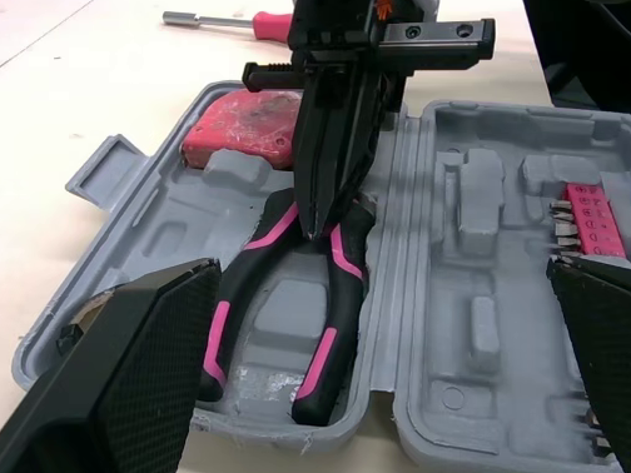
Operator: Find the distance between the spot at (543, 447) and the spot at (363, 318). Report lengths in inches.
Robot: distance from the spot at (543, 447) to the spot at (363, 318) is roughly 2.8 inches
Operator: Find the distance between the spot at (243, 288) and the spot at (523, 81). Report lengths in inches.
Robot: distance from the spot at (243, 288) to the spot at (523, 81) is roughly 9.9 inches
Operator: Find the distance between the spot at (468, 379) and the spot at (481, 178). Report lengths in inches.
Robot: distance from the spot at (468, 379) to the spot at (481, 178) is roughly 4.0 inches
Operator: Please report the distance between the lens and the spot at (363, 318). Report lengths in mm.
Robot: In camera coordinates, the spot at (363, 318) has a depth of 178 millimeters.
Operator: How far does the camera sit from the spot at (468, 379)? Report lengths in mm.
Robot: Relative to the camera, the spot at (468, 379) sits at a depth of 163 millimeters.
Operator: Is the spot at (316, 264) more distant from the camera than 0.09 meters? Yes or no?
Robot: yes
